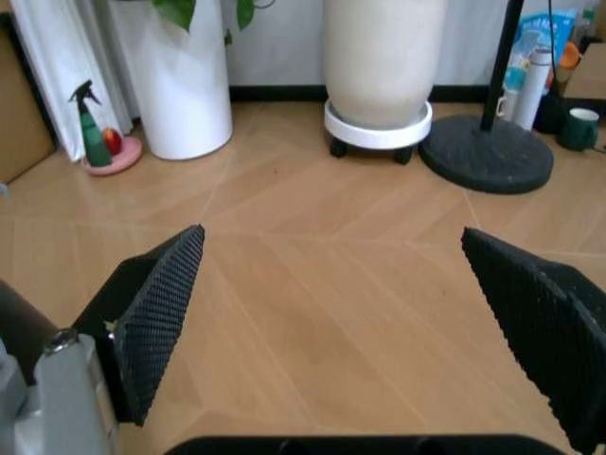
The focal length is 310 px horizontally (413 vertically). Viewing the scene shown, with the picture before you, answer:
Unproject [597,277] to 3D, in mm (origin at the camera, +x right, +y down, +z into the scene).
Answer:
(704, 87, 716)

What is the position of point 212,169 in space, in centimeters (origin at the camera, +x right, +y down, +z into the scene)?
(-32.8, -16.6, 113.9)

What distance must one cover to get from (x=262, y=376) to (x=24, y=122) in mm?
1255

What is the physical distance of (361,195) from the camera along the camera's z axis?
98.3 centimetres

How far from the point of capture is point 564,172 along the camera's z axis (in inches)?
40.14

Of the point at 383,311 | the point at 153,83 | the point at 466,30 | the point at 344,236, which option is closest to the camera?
the point at 383,311

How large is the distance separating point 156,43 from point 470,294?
3.535 ft

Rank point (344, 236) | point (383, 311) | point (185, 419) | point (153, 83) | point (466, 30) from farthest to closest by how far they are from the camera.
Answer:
point (466, 30)
point (153, 83)
point (344, 236)
point (383, 311)
point (185, 419)

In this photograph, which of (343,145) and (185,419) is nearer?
(185,419)

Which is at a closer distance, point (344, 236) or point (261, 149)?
point (344, 236)

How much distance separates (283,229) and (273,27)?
0.91 m

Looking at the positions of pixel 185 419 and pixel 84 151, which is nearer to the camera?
pixel 185 419

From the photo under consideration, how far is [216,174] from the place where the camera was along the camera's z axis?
1.11 m

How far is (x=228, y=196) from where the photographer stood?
3.316 feet

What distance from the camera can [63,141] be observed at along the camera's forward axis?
1.18 m

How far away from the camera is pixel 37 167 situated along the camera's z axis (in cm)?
120.9

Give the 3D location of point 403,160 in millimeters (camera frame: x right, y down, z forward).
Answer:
(370, -182, 1090)

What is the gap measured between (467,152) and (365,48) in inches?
17.30

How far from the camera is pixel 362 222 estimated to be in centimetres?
89.4

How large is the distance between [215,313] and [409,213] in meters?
0.59

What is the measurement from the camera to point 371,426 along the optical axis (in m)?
0.52

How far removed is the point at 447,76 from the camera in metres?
1.44

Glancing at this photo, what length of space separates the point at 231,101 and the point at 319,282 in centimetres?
110.9
